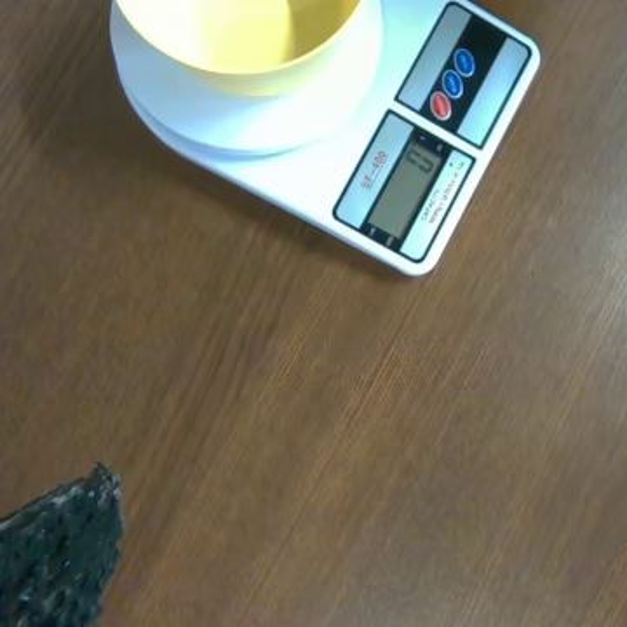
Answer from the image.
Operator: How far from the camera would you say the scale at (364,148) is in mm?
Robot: ~305 millimeters
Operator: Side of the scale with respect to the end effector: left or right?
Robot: left
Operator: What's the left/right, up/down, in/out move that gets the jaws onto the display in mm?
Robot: 15 millimeters to the right, 9 millimeters up, 242 millimeters forward
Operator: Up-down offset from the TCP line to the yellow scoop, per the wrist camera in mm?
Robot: 71 millimeters up
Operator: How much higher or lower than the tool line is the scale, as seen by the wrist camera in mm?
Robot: 18 millimeters up
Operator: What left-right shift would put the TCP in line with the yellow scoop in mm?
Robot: 69 millimeters to the left
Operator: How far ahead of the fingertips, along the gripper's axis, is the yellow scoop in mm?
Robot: ~251 millimeters
